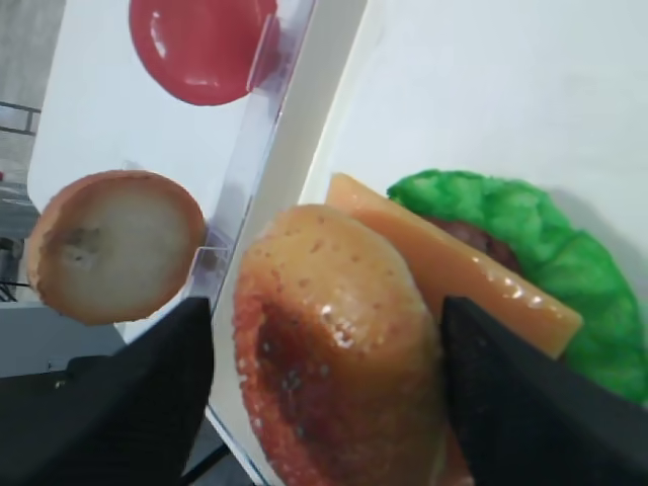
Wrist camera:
Input: Does the gap between the lens and the spot at pixel <309, 38> exceed 0.4 metres? (Y/N)
Output: N
Input: which of the spot at pixel <633, 360> and the spot at pixel <173, 139> does the camera see from farther away
Output: spot at pixel <173, 139>
Input: Check whether the distance from the camera to the spot at pixel <545, 312> is below 0.08 metres. (Y/N)
Output: N
Input: Less than 0.5 metres from the camera: is that where the spot at pixel <305, 34> is? (Y/N)
Output: Y
Input: What's the 3D distance the spot at pixel <545, 312> to the spot at pixel <309, 38>? In metres, please. Digits only.
Output: 0.171
